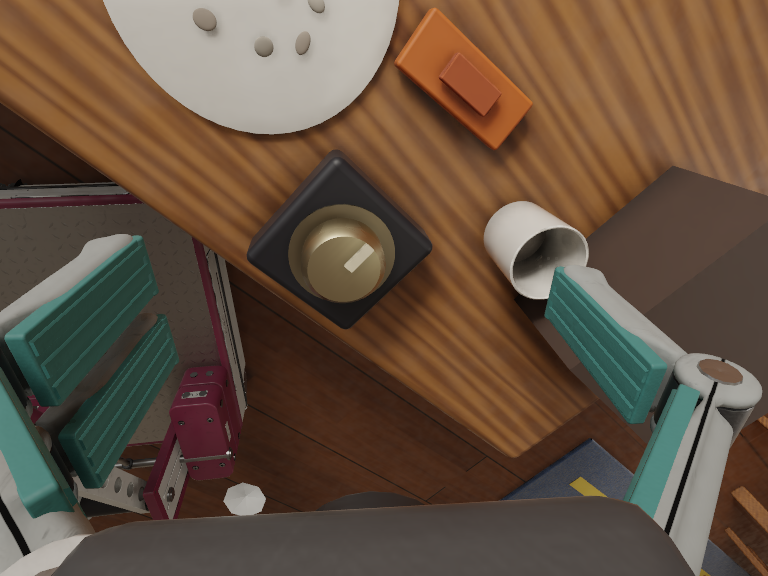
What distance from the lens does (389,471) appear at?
6.281 feet

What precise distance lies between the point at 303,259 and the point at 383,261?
80mm

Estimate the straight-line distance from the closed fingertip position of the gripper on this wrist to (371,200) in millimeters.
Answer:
313

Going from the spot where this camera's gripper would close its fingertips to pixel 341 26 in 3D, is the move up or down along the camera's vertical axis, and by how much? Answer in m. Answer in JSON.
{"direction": "up", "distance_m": 0.246}

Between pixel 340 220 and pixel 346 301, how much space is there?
8.4 cm

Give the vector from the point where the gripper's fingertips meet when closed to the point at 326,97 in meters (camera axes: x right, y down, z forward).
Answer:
(-0.050, -0.192, 0.288)

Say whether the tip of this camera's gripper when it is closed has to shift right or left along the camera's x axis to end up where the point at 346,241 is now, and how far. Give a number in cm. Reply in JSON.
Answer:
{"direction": "left", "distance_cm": 2.9}

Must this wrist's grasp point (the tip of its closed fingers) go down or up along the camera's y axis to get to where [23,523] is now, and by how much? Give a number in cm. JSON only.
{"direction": "down", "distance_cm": 2.5}

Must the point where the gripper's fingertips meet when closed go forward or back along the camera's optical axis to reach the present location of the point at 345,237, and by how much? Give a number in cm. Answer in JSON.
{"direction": "forward", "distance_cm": 27.5}

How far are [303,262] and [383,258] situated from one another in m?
0.08

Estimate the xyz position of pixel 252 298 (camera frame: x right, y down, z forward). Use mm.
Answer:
(-434, 35, 1399)

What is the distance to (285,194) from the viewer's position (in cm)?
47.1

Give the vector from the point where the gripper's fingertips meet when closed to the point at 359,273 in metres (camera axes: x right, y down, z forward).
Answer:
(-0.017, -0.017, 0.294)

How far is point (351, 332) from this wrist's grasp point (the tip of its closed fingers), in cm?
44.6

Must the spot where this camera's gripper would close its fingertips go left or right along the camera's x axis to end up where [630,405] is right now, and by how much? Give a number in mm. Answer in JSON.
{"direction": "right", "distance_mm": 64}

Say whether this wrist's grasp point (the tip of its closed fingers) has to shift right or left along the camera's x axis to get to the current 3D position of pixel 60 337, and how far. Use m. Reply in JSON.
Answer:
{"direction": "left", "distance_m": 0.059}

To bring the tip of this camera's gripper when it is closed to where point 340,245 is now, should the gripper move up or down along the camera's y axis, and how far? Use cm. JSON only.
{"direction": "up", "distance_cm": 4.4}

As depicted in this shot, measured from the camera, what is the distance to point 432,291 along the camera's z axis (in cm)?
55.9

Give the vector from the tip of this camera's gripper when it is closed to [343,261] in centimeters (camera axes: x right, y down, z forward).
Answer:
(-3.3, -2.9, 28.5)

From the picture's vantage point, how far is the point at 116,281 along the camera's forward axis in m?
0.10
